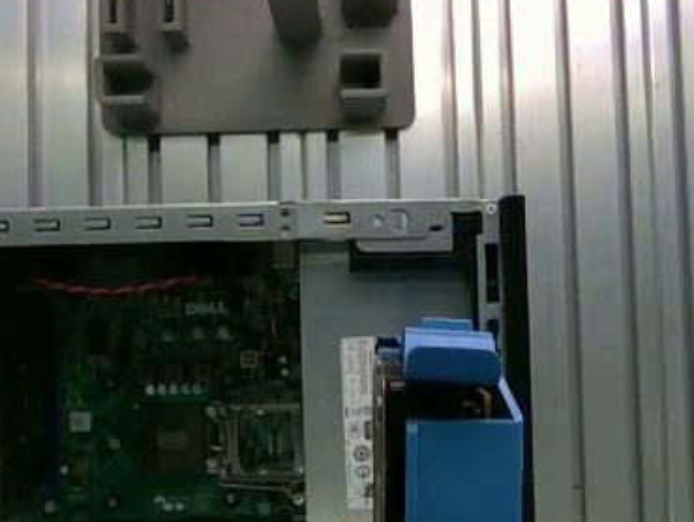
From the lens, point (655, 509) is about 48.4 centimetres away.
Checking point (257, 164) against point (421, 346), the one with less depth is point (421, 346).
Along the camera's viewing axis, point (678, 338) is 49.0 centimetres out.
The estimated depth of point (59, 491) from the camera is 47.3 centimetres.
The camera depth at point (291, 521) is 46.7 centimetres.
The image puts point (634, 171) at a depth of 49.8 centimetres.
